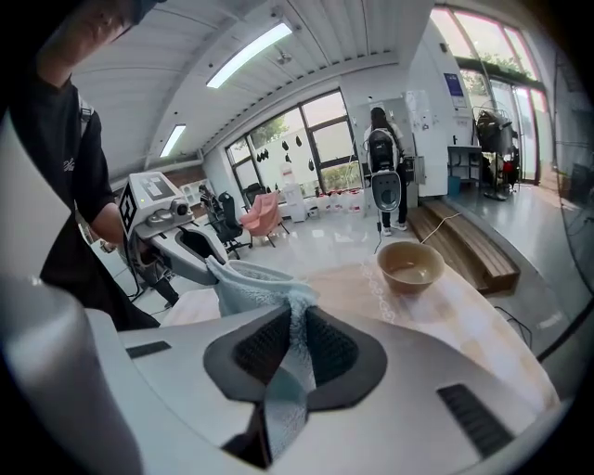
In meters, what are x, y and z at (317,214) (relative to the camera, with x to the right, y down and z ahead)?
(0.407, -0.461, 3.052)

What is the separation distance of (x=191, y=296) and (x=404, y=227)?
7.148ft

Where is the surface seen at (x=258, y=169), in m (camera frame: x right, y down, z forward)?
(-1.159, -1.880, 3.666)

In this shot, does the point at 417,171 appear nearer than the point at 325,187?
Yes

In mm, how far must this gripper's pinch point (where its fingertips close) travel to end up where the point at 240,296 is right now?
55

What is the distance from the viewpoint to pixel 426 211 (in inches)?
67.39

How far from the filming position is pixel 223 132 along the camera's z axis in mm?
3118

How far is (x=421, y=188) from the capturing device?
1.771 m

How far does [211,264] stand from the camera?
0.503 feet

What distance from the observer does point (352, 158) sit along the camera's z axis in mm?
2671

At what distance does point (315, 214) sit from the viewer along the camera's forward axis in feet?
10.075

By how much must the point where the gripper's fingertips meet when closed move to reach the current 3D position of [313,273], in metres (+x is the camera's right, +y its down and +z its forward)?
(0.040, 0.036, 0.217)

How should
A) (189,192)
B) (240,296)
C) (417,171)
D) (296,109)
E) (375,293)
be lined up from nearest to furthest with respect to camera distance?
(240,296), (375,293), (417,171), (296,109), (189,192)

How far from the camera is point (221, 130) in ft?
10.198

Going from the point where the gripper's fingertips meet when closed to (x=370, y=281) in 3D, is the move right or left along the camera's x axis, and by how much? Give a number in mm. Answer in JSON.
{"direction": "right", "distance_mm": 148}

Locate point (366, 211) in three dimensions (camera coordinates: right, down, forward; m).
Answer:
(1.225, -0.435, 2.413)

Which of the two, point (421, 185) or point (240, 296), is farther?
point (421, 185)

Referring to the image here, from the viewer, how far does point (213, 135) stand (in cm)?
320.1

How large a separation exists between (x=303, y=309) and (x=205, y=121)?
14.095ft

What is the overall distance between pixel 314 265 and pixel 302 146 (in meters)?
2.819

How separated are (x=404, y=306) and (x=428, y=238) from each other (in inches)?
63.59

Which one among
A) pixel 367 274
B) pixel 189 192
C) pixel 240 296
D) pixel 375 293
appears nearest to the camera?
pixel 240 296

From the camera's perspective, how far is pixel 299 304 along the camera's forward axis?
101mm

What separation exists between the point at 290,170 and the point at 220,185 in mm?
2637

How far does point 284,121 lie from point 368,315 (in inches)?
154.80

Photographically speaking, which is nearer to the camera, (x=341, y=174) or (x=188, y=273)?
(x=188, y=273)

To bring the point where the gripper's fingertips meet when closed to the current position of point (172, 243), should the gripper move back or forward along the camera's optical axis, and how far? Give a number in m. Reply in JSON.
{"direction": "forward", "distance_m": 0.037}
